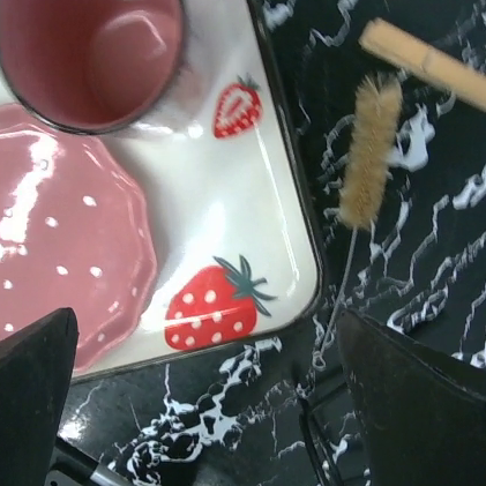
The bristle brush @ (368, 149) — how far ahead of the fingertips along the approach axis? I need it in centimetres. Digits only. 17.1
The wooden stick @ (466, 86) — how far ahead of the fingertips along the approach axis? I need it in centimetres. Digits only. 18.0
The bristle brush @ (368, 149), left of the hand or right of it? right
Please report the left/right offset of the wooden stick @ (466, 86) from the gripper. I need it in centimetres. 16.2 right
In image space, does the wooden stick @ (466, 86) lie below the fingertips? no
